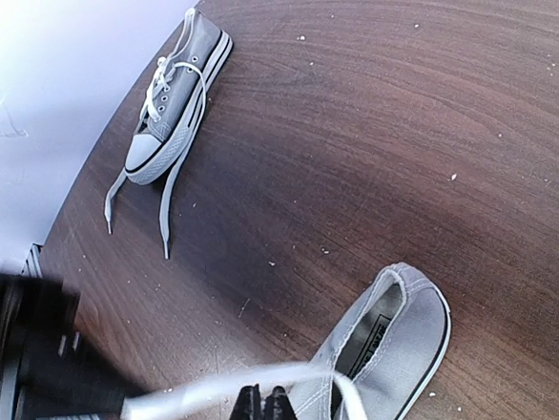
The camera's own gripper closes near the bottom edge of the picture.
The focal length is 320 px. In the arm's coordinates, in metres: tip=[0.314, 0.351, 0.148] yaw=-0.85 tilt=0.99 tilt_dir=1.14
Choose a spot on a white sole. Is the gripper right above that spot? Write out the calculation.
White sole: pixel (182, 136)
Going straight down, the gripper lands at: (338, 385)
Gap right in the picture ≈ -0.173 m
Gap up in the picture ≈ 0.269 m
Picture right, in the arm's axes = (cos(yaw), sin(yaw)) = (cos(-0.85), sin(-0.85)) = (0.660, -0.751)
Picture up, in the arm's axes = (-sin(yaw), cos(yaw)) = (0.751, 0.660)
Move = gap right × picture right + gap up × picture up = -0.173 × (0.660, -0.751) + 0.269 × (0.751, 0.660) = (0.088, 0.307) m
New position = tip + move = (0.314, 0.351) + (0.088, 0.307) = (0.402, 0.658) m
Distance to move = √(0.088² + 0.307²) = 0.319 m
Lined up (within 0.02 m)? 0.319 ≥ 0.02, so no
